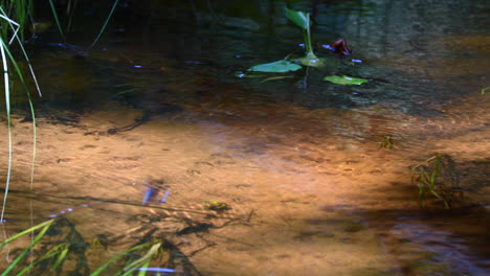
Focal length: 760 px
Tell me how wide the grass clump at (437, 180) is. Report lengths in cm. Answer in a sentence.

I'd say 14cm.

Please estimate the real-world length of the lily pad at (275, 67), taking its longest visible dimension. Report lengths in cm. Tell me briefly.

Probably 18cm.

Which is the more faraway one, the lily pad at (275, 67) or the grass clump at (437, 180)? Answer in a sentence.

The lily pad lies farther out.

What's the biggest dimension of the green foliage at (307, 37)? Report lengths in cm. Answer in a sentence.

That's around 21cm.

